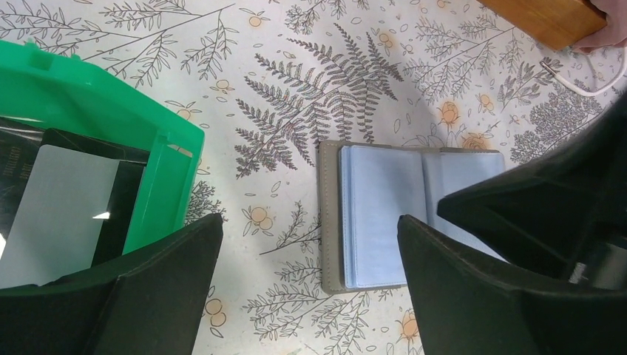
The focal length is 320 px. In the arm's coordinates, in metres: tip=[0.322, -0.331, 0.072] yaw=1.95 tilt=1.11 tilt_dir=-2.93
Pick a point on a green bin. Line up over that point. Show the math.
Green bin: pixel (96, 119)
Going straight down, the gripper lands at: (280, 228)
Error right in the image ≈ -0.099 m
Error up in the image ≈ 0.046 m
Image right, in the arm's axes = (cos(yaw), sin(yaw)) = (cos(1.95), sin(1.95)) = (-0.370, 0.929)
Image up, in the arm's axes = (-sin(yaw), cos(yaw)) = (-0.929, -0.370)
Move = error right · image right + error up · image up = -0.099 · (-0.370, 0.929) + 0.046 · (-0.929, -0.370) = (-0.006, -0.109) m
Goal = tip + move = (0.322, -0.331) + (-0.006, -0.109) = (0.316, -0.440) m
Length of the move = √((-0.006)² + (-0.109)²) = 0.109 m
Lined up already (within 0.02 m)? 0.109 ≥ 0.02, so no
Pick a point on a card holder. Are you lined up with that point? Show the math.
Card holder: pixel (385, 222)
Going straight down, the gripper lands at: (280, 228)
Error right in the image ≈ 0.071 m
Error up in the image ≈ 0.005 m
Image right, in the arm's axes = (cos(yaw), sin(yaw)) = (cos(1.95), sin(1.95)) = (-0.370, 0.929)
Image up, in the arm's axes = (-sin(yaw), cos(yaw)) = (-0.929, -0.370)
Move = error right · image right + error up · image up = 0.071 · (-0.370, 0.929) + 0.005 · (-0.929, -0.370) = (-0.031, 0.064) m
Goal = tip + move = (0.322, -0.331) + (-0.031, 0.064) = (0.291, -0.267) m
Length of the move = √((-0.031)² + 0.064²) = 0.071 m
Lined up (within 0.02 m)? 0.071 ≥ 0.02, so no
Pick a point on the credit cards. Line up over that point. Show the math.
Credit cards: pixel (63, 214)
Going straight down, the gripper lands at: (280, 228)
Error right in the image ≈ -0.117 m
Error up in the image ≈ 0.004 m
Image right, in the arm's axes = (cos(yaw), sin(yaw)) = (cos(1.95), sin(1.95)) = (-0.370, 0.929)
Image up, in the arm's axes = (-sin(yaw), cos(yaw)) = (-0.929, -0.370)
Move = error right · image right + error up · image up = -0.117 · (-0.370, 0.929) + 0.004 · (-0.929, -0.370) = (0.040, -0.110) m
Goal = tip + move = (0.322, -0.331) + (0.040, -0.110) = (0.362, -0.441) m
Length of the move = √(0.040² + (-0.110)²) = 0.117 m
Lined up already (within 0.02 m)? 0.117 ≥ 0.02, so no
